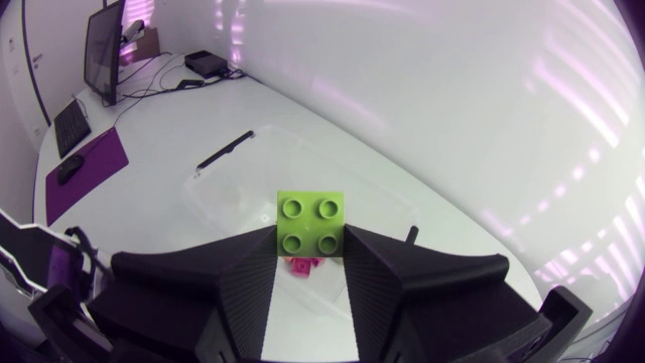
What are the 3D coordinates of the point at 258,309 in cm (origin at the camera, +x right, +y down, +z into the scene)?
(-2.0, 4.9, 6.9)

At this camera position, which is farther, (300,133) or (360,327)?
(300,133)

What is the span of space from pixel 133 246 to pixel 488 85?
0.814 meters

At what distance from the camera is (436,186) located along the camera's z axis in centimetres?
57.7

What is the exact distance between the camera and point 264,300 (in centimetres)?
7.8

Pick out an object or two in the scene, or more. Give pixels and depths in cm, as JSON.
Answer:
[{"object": "lime brick", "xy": [309, 218], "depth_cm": 10.1}]

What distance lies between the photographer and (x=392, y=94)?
542 mm

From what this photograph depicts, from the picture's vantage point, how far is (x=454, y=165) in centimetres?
51.7

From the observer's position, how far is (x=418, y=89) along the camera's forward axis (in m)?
0.487

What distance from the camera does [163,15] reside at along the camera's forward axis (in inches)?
47.01

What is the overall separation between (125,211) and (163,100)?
1.589 ft

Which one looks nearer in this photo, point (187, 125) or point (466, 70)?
point (466, 70)

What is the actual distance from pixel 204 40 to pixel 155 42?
101.8 centimetres

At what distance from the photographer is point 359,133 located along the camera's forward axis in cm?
67.7

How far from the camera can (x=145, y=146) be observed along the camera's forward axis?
1.724 ft

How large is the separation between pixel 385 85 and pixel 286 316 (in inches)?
21.97

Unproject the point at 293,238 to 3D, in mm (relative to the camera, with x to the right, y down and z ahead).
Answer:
(-9, 31, 100)

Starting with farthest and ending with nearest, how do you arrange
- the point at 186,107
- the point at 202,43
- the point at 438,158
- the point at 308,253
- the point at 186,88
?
the point at 202,43, the point at 186,88, the point at 186,107, the point at 438,158, the point at 308,253
